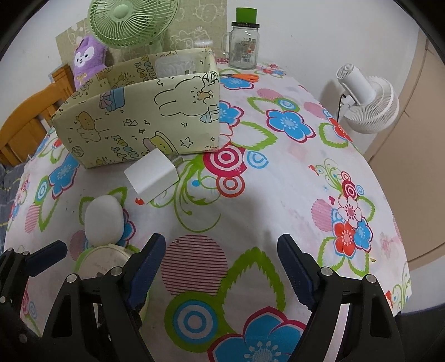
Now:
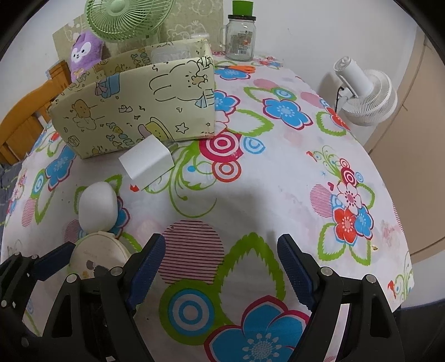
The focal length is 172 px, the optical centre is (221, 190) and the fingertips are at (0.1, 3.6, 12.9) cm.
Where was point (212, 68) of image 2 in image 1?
[217, 82]
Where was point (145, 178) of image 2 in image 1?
[150, 192]
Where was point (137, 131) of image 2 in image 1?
[142, 144]
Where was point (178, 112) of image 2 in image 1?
[183, 126]
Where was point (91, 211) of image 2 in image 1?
[97, 223]
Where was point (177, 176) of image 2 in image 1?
[182, 191]
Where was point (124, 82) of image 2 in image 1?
[129, 96]
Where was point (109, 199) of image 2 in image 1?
[115, 212]
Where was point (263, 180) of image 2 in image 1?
[266, 195]
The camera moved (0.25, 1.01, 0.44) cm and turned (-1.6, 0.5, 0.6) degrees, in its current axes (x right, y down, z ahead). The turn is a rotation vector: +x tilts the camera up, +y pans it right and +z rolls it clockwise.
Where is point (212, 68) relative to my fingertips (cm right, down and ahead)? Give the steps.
Same point in image 1: (217, 82)
Lens distortion: too large to triangulate
Estimated depth ≈ 12.1 cm
Right of the camera ≈ -0.8 cm
Down from the camera ≈ -10.6 cm
Offset = (right, down, depth) - fingertips = (-0.8, -10.6, 12.1) - (0.1, 3.6, 12.9) = (-0.9, -14.2, -0.8) cm
Is that point where the fingertips would close? no
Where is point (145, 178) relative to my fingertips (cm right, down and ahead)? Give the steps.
Same point in image 1: (150, 192)
Lens distortion: too large to triangulate
Estimated depth ≈ 15.4 cm
Right of the camera ≈ -7.3 cm
Down from the camera ≈ -1.2 cm
Offset = (right, down, depth) - fingertips = (-7.3, -1.2, 15.4) - (0.1, 3.6, 12.9) = (-7.4, -4.8, 2.5) cm
Is that point where the fingertips would close? no
